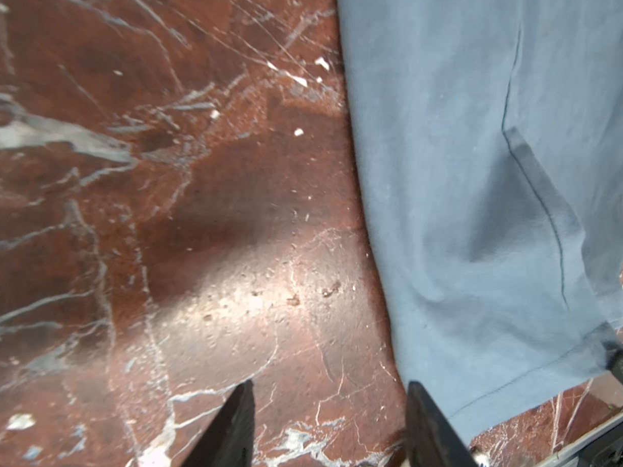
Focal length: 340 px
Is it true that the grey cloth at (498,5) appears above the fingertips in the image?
Yes.
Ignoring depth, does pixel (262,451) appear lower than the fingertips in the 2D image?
Yes.
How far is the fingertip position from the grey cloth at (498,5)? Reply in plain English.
Straight-line range from the fingertips to the grey cloth at (498,5): 17 centimetres.
